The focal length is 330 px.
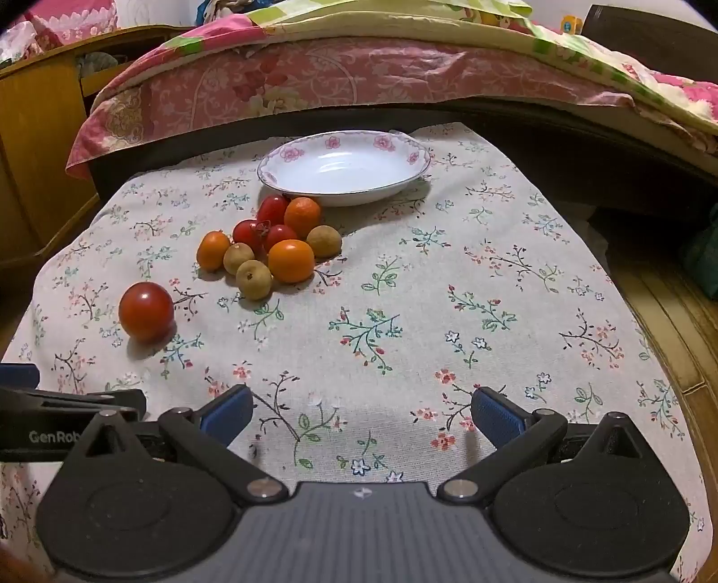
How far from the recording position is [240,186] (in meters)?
0.356

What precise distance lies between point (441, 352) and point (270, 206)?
0.193m

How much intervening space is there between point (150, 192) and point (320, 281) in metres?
0.327

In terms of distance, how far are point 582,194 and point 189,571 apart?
745 mm

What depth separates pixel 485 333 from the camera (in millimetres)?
208

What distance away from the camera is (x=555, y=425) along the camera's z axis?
0.248ft

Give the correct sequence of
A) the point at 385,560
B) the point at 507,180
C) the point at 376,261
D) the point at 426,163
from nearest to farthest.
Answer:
1. the point at 385,560
2. the point at 376,261
3. the point at 426,163
4. the point at 507,180

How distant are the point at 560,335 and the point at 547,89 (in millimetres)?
446

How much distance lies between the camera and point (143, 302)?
189 mm

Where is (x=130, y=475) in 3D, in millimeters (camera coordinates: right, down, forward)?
(-47, 33, 49)

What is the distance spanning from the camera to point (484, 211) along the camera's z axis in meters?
0.300

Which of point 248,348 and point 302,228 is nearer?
point 248,348

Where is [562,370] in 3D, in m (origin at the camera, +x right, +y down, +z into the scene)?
(0.129, 0.038, 0.184)

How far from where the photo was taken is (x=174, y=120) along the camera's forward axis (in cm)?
39.2

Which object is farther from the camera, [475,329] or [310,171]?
[310,171]

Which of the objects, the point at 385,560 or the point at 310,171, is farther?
the point at 310,171

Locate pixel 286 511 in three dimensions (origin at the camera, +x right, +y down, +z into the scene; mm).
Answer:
(-13, 35, 50)

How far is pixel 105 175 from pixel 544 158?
772mm

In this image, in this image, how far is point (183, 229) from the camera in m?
0.307

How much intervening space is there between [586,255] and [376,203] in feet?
0.683

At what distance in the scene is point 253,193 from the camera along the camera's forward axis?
0.348 meters

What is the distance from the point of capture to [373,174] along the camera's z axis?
0.350 m

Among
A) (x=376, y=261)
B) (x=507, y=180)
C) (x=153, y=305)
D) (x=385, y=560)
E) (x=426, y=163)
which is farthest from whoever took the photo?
(x=507, y=180)
